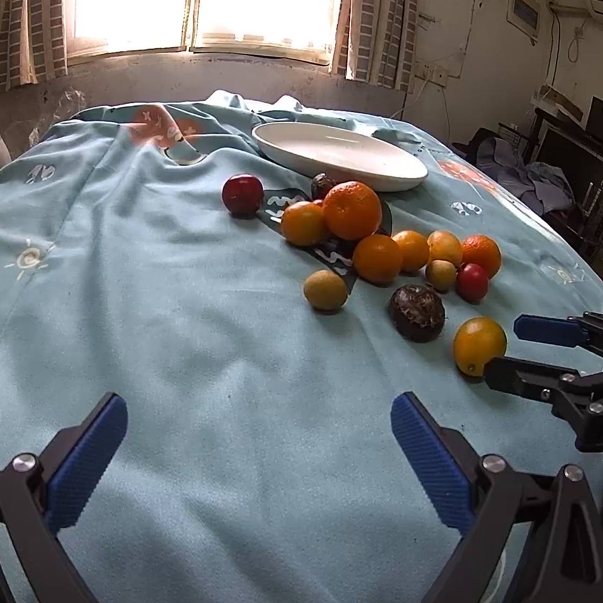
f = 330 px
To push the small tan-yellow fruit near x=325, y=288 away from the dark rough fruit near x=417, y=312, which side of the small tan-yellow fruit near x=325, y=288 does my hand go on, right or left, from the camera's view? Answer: right
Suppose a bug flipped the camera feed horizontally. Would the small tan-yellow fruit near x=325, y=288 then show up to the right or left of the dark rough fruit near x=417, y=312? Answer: right
